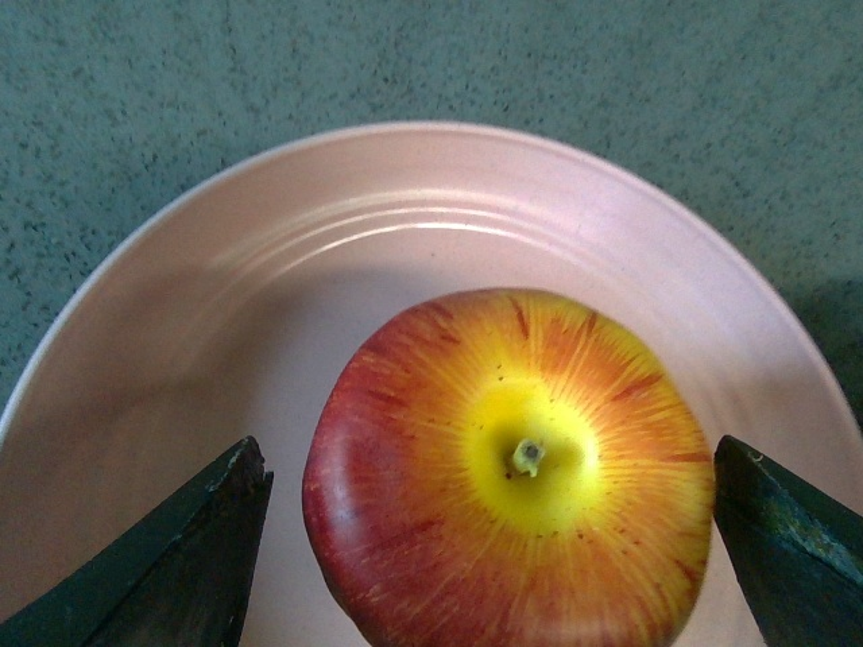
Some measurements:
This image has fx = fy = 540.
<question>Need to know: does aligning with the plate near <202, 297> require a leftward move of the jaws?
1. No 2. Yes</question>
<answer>2.</answer>
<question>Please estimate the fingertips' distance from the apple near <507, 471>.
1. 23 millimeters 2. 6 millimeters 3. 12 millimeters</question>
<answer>1.</answer>
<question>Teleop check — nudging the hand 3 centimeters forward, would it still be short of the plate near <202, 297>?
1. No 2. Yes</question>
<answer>2.</answer>
